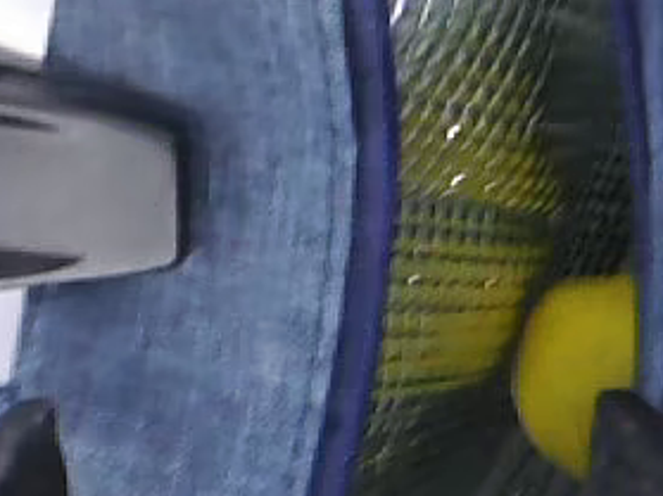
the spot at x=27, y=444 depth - 10.8 cm.
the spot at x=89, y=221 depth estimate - 15.4 cm.
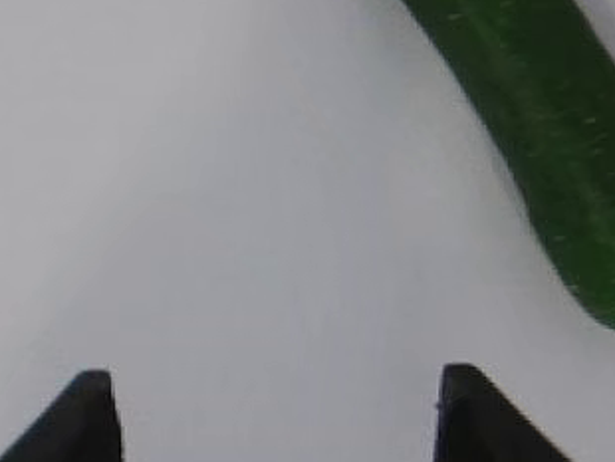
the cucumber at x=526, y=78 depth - 27.4 cm.
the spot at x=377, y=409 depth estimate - 31.7 cm.
